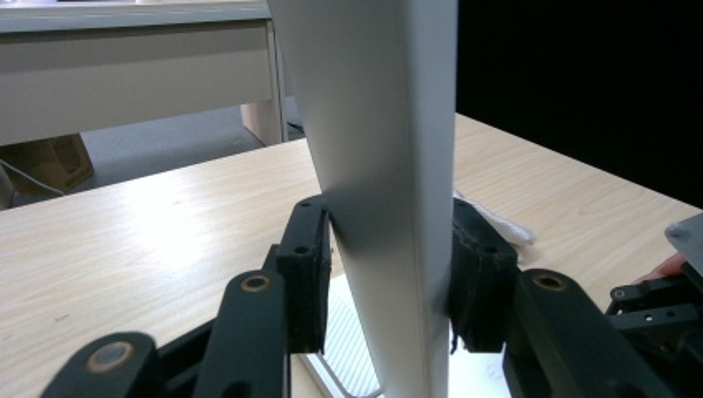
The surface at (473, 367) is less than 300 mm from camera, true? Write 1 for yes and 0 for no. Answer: 1
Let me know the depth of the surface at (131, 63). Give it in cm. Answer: 134.9 cm, roughly.
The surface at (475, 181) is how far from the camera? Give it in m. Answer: 0.461 m, roughly.
